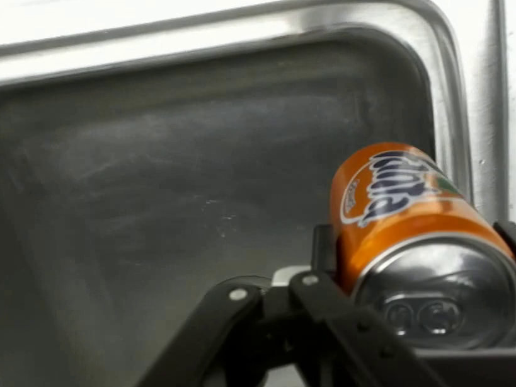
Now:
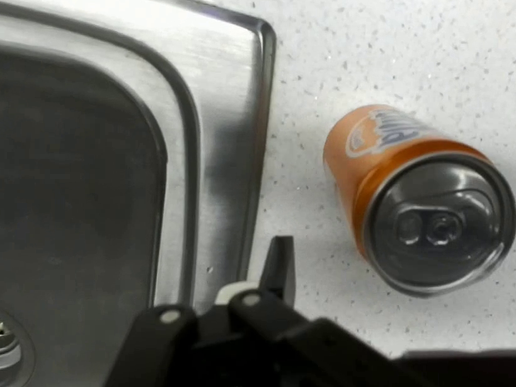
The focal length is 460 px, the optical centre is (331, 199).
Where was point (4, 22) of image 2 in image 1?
[303, 14]
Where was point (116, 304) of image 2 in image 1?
hidden
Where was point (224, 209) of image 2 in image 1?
[483, 107]
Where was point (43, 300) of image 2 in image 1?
[300, 262]
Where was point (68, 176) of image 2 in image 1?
[299, 151]
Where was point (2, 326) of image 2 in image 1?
hidden
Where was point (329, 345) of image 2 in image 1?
on the gripper
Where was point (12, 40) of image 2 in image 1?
[309, 26]
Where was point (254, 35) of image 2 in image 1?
out of view
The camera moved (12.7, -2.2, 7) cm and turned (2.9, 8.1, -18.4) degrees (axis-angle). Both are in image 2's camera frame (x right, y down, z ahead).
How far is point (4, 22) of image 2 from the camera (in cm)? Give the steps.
In image 1: (303, 14)
Lens distortion: small
Without the rotation = (303, 14) rotated by (-2.9, -8.1, 18.4) degrees = (295, 29)
Shift in x = 295 - 4 = 291 px
Pixels from centre = 295 - 331 = -36 px
Depth = (focal length * move right - pixels from centre * move ahead) / shift = (460 * 12.7 - (-36) * 7) / 291 = (5842 - (-252)) / 291 = 6094 / 291 = 20.9 cm
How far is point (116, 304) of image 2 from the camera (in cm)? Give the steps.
In image 1: hidden, so can't triangulate
Depth by eye ≈ 40.2 cm
